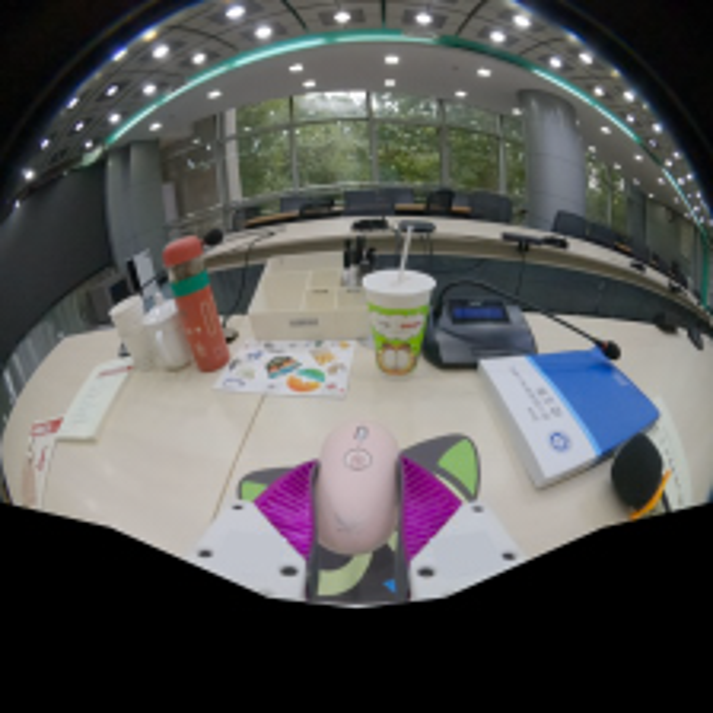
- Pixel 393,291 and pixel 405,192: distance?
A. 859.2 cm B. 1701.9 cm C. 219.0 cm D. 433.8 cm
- D. 433.8 cm
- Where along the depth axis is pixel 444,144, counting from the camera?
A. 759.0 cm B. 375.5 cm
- B. 375.5 cm
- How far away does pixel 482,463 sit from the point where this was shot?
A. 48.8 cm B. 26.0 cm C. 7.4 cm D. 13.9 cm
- B. 26.0 cm
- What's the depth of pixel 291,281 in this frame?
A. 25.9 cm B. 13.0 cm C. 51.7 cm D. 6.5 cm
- C. 51.7 cm
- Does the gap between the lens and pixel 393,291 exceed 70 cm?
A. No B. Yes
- A. No
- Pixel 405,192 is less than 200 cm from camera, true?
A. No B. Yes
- A. No
